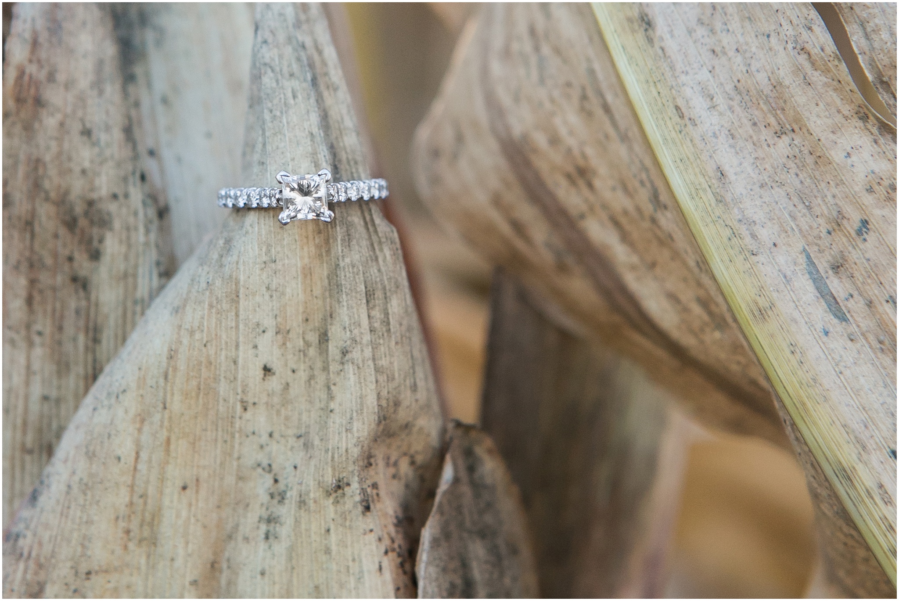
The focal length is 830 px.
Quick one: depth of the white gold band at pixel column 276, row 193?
0.09 m
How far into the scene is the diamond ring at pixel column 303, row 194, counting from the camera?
0.09 m
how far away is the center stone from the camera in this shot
0.09 m
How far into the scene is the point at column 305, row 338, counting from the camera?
0.10 m
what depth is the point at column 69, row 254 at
0.11 m
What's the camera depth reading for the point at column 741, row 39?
0.09 m
